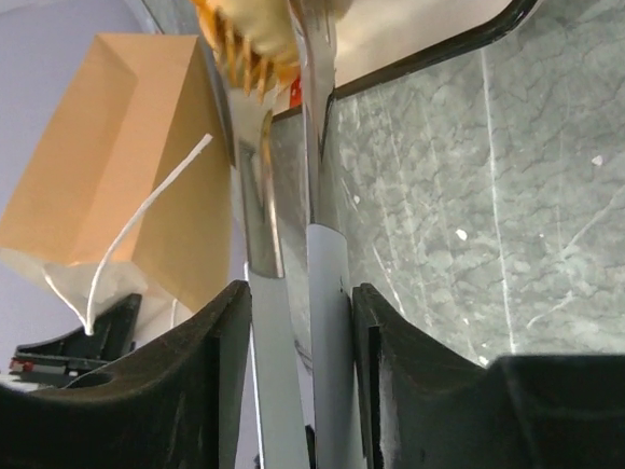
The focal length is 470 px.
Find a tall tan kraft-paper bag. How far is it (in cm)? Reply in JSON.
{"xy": [134, 115], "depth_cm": 44.1}
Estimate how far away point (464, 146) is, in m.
0.219
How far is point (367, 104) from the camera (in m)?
0.276
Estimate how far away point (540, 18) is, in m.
0.156
